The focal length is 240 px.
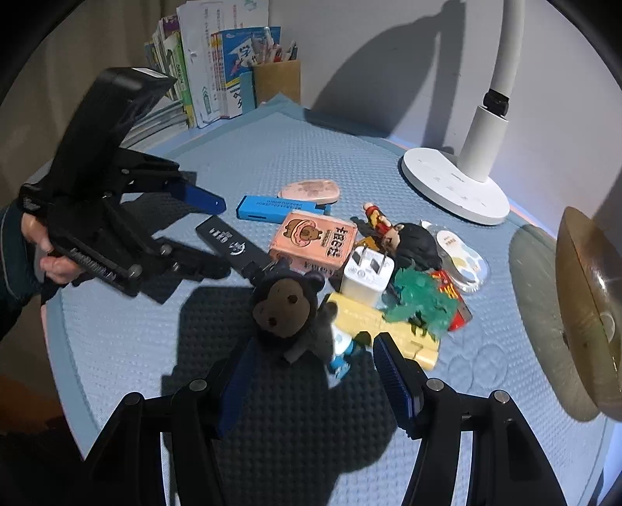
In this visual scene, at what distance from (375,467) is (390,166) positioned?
304mm

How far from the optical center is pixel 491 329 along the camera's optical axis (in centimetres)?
14.5

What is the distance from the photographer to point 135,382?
0.378 feet

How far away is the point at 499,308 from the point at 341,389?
0.149 m

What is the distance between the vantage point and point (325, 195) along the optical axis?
0.684 feet

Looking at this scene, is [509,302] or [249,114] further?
[249,114]

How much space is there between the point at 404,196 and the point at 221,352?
22.5 centimetres

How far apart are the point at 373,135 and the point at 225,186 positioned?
0.245m

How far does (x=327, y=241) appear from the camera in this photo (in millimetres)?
164

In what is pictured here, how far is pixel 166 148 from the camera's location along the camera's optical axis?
1.090 ft

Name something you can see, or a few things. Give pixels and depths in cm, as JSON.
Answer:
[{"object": "dark bear doll", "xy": [287, 311], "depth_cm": 11.9}, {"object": "white plug", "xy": [367, 274], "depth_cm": 13.8}, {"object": "yellow block", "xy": [364, 317], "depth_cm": 14.0}, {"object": "brown pen holder", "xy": [278, 79], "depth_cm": 33.9}, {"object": "green toy", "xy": [421, 304], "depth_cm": 13.1}]

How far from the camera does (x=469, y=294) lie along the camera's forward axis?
164 mm

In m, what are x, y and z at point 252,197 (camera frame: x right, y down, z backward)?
(-0.056, -0.069, -0.205)

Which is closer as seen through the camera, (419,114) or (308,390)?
(308,390)

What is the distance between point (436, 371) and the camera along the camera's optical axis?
13.0 centimetres

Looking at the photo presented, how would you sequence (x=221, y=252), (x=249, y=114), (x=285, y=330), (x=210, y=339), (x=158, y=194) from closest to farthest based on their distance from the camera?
(x=285, y=330)
(x=210, y=339)
(x=221, y=252)
(x=158, y=194)
(x=249, y=114)

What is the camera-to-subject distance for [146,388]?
0.377 feet

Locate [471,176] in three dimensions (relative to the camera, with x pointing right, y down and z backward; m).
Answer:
(0.209, -0.128, -0.247)
